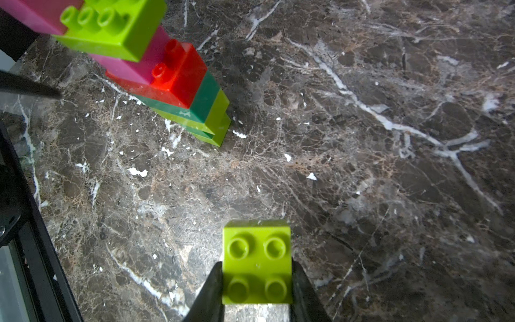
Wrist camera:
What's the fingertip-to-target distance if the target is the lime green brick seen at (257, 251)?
Something like 2.1 cm.
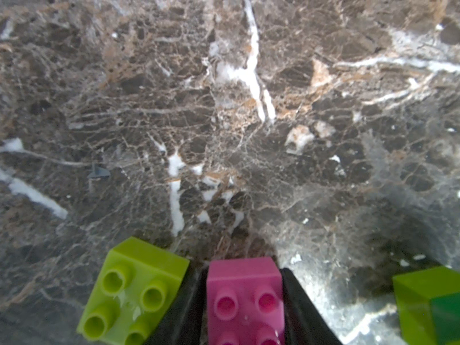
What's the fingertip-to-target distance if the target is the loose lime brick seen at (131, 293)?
Something like 4.6 cm.
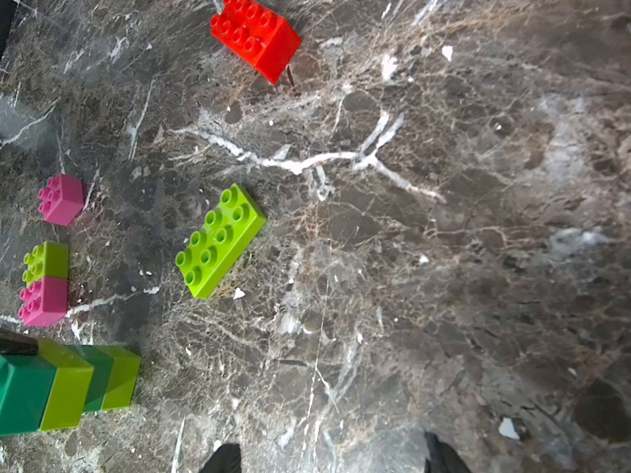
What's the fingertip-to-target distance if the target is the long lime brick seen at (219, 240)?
Something like 15.1 cm.
